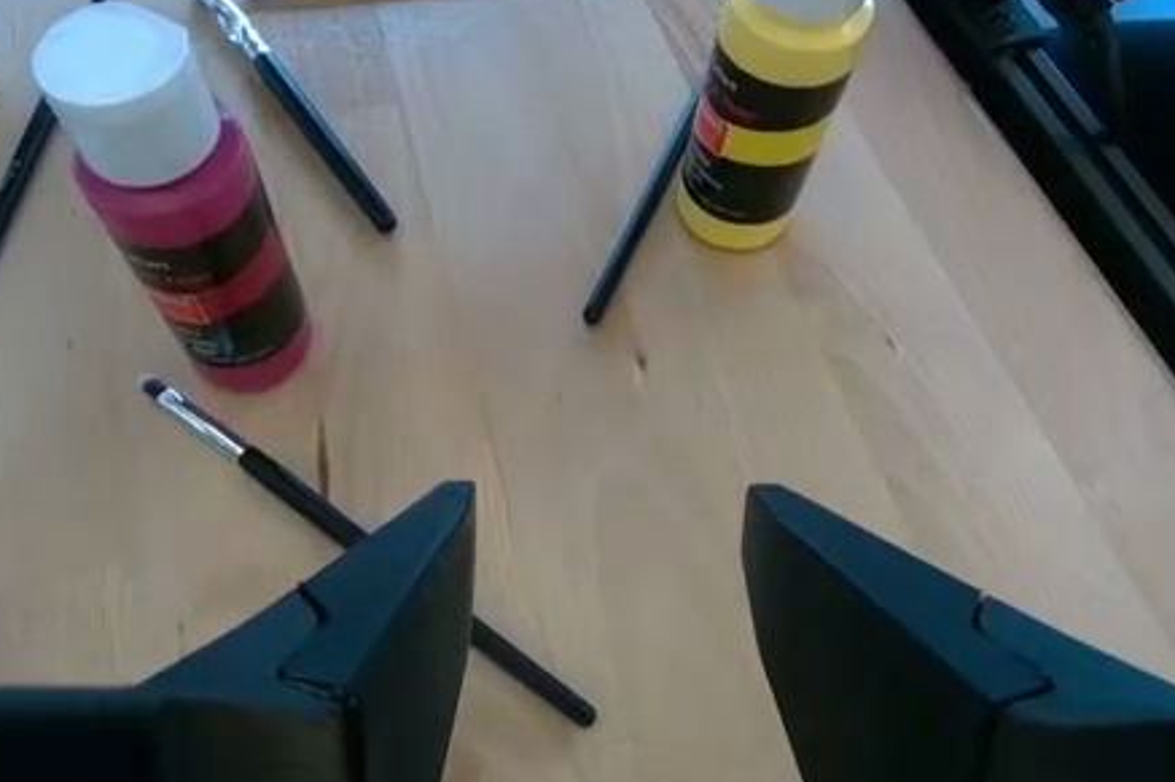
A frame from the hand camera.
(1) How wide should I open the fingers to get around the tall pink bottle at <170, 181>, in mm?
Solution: About 32mm.
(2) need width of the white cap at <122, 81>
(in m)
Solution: Just about 0.025m.
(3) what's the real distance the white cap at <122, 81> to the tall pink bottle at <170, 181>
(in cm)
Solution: Best guess: 2.1cm.
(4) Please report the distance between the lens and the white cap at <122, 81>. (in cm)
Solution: Around 14.9cm.
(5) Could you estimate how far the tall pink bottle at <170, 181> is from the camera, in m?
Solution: I'd estimate 0.165m.
